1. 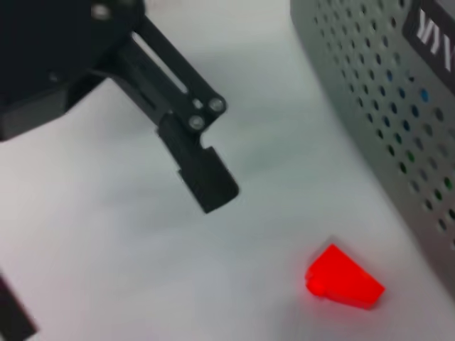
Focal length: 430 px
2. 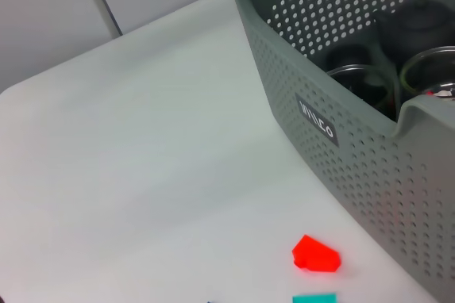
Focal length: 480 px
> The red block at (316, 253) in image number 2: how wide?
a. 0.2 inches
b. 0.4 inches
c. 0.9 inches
c
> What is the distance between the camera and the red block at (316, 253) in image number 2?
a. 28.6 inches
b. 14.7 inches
b
